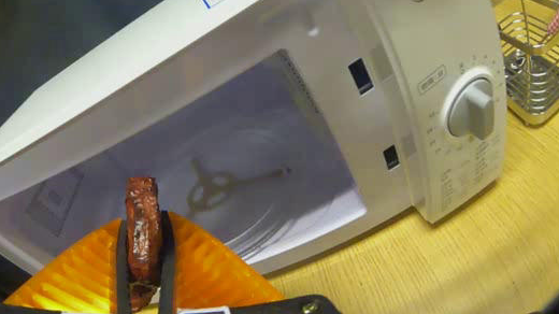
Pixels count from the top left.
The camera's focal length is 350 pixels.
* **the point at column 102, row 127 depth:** 5.9 in.
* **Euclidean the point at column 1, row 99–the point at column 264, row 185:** 20.1 in.
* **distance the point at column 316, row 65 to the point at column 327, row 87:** 0.6 in.
